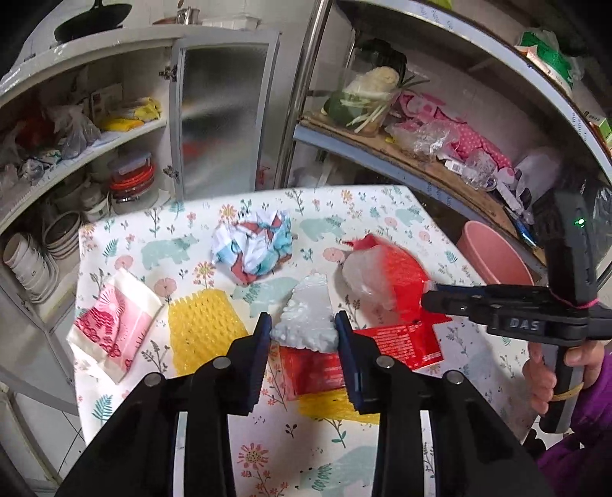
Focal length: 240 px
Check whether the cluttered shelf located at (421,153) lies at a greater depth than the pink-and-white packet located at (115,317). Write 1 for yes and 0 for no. 1
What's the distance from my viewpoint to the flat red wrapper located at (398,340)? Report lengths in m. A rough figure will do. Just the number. 0.16
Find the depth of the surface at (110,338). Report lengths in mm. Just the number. 122
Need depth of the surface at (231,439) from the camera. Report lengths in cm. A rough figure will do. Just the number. 12
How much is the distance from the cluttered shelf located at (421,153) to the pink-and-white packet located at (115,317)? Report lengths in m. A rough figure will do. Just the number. 0.60
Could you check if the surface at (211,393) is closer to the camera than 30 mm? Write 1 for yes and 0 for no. 0
